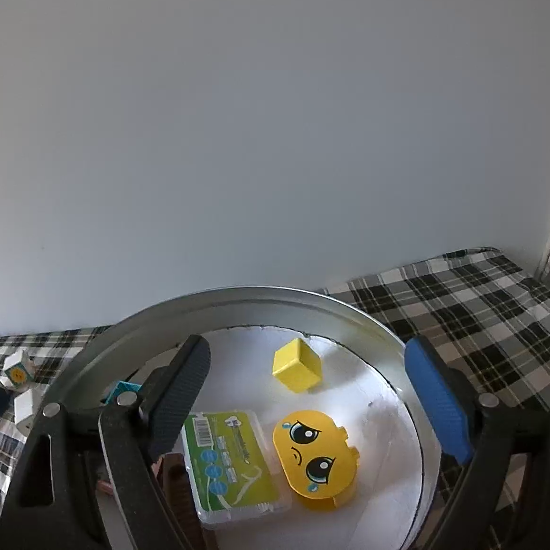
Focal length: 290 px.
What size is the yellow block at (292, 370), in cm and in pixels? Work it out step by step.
Actual size ≈ 3.2 cm
Endpoints: (281, 381), (314, 351)
Size in pixels = √((314 − 281)² + (381 − 351)²) = 45 px
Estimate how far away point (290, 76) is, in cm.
24.2
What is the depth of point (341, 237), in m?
0.327
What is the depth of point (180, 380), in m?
0.081
